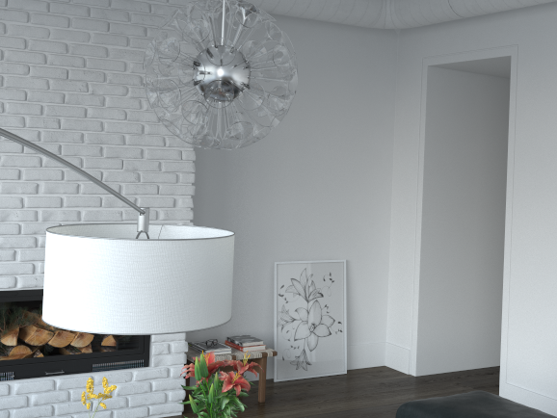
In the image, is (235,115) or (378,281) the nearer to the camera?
(235,115)

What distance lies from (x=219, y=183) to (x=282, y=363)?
4.73ft

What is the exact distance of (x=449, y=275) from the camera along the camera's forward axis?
22.4ft

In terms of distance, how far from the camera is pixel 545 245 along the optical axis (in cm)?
549

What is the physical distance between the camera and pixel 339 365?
676 cm

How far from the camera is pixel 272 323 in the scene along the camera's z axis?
656 cm

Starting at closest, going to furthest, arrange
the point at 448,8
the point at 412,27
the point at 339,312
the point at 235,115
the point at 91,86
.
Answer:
1. the point at 235,115
2. the point at 91,86
3. the point at 448,8
4. the point at 412,27
5. the point at 339,312

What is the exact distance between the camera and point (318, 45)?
21.6 feet

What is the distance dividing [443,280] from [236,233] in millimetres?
1734

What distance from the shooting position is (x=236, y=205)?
636cm

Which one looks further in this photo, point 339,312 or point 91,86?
point 339,312

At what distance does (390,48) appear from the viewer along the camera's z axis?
22.7ft

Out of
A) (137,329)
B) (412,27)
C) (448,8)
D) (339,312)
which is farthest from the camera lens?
(339,312)

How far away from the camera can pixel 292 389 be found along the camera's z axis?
629cm

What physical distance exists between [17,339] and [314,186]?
8.26ft

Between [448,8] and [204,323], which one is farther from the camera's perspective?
[448,8]

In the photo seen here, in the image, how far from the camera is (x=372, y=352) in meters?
7.00

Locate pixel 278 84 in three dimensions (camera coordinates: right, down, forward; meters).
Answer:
(0.00, -0.94, 6.45)

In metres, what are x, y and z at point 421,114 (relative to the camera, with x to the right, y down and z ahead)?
(1.13, -0.75, 6.67)

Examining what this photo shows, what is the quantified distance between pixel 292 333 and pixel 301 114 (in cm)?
167

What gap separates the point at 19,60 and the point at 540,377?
12.4 feet

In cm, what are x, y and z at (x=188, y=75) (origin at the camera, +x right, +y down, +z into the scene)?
(-30, -45, 286)

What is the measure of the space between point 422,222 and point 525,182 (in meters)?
1.19
